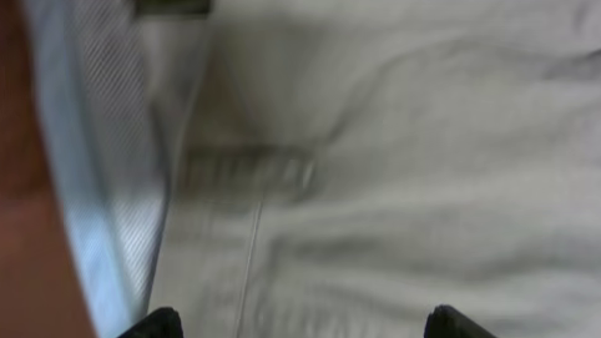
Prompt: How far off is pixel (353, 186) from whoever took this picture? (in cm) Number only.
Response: 17.6

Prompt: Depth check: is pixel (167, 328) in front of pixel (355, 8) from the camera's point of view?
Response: yes

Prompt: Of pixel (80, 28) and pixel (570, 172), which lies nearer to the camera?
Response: pixel (80, 28)

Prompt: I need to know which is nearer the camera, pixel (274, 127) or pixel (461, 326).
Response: pixel (461, 326)

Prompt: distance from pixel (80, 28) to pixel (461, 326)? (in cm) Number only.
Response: 16.9

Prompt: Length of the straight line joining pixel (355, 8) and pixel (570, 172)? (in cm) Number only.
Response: 12.5

